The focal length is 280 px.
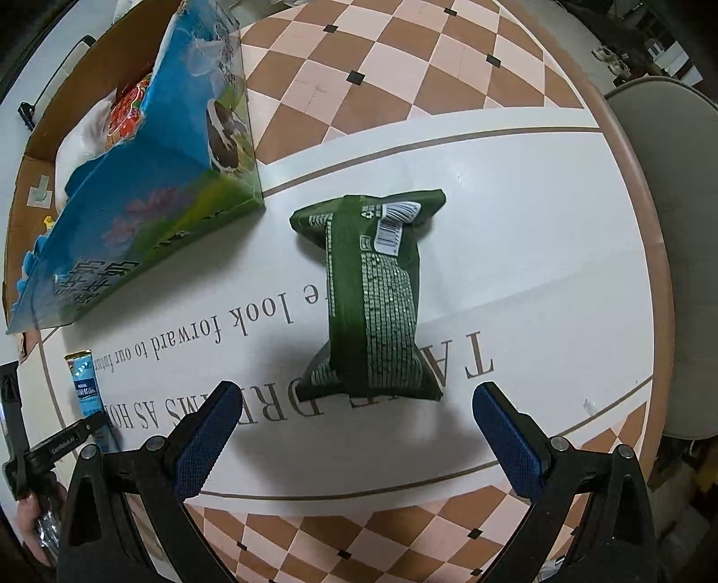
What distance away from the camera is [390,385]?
0.127m

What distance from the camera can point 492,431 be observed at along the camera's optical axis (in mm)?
83

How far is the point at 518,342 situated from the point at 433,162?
11.1 centimetres

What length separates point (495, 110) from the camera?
0.129m

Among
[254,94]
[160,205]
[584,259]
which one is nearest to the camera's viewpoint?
[160,205]

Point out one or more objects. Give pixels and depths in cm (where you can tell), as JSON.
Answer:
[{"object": "cardboard box", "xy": [148, 180], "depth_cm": 8.3}, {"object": "dark green snack bag", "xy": [372, 296]}, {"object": "checkered table", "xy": [404, 67], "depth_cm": 13.5}, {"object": "grey chair seat", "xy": [673, 224]}, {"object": "mat", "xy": [516, 233], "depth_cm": 13.2}]

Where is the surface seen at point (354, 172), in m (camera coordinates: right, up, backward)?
(-0.002, 0.074, -0.143)

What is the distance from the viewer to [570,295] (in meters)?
0.129

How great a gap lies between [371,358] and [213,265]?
0.375 ft

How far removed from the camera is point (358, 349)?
0.121 meters

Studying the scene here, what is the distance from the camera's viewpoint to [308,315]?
0.150 meters

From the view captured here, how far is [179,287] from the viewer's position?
16.2 centimetres

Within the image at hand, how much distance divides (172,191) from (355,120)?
11.1cm

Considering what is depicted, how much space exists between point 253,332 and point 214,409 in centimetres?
7.9

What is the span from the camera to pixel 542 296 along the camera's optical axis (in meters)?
0.131

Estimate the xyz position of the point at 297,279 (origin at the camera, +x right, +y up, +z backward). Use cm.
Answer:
(-3.3, 1.4, -15.0)

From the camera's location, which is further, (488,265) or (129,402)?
(129,402)

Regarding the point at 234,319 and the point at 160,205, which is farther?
the point at 234,319
